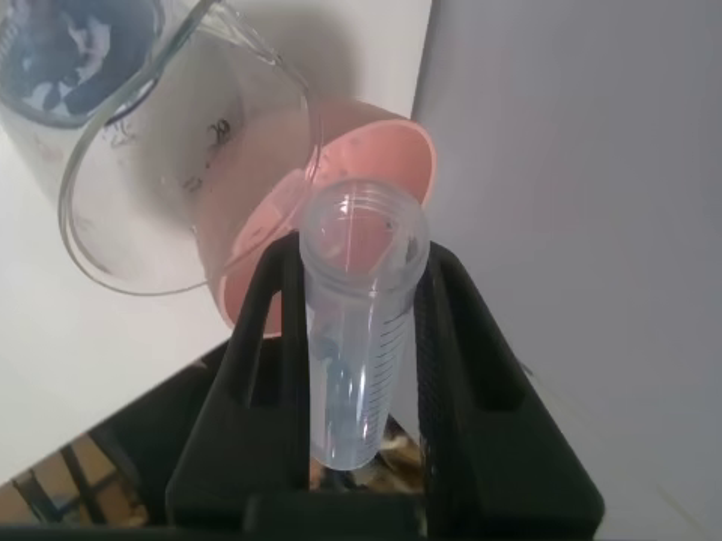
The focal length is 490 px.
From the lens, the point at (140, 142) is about 22.5 cm away.
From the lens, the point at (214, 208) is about 23.1 cm away.
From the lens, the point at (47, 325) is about 26.0 cm away.
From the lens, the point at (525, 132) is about 31.2 cm away.
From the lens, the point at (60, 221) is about 22.1 cm away.
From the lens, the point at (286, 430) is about 7.4 cm away.
